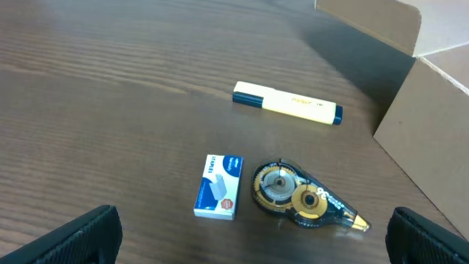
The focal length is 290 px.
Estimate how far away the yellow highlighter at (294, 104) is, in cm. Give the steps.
Actual size ≈ 11.7 cm
Opposite edges: (232, 90), (341, 115)
Apparent size = √((341 − 232)² + (115 − 90)²) = 112 px
Distance = focal length × actual size / apparent size = 290 × 11.7 / 112 = 30.3 cm
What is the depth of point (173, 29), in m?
0.409
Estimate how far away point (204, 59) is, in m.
0.367
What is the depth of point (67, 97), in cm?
30.8
